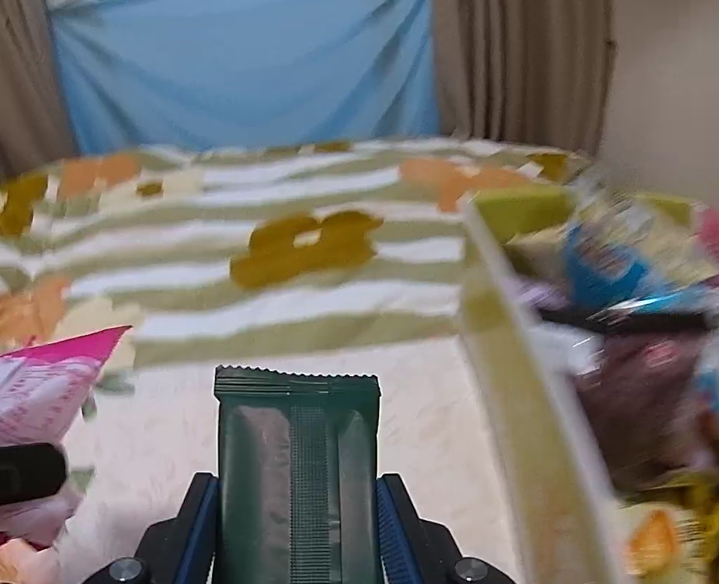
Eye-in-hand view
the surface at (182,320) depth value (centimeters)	65.0
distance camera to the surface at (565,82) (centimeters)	129.6
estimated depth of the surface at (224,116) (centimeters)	133.3
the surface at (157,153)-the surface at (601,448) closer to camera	surface at (601,448)
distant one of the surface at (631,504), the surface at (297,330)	surface at (297,330)
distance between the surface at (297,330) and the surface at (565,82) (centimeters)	135.8
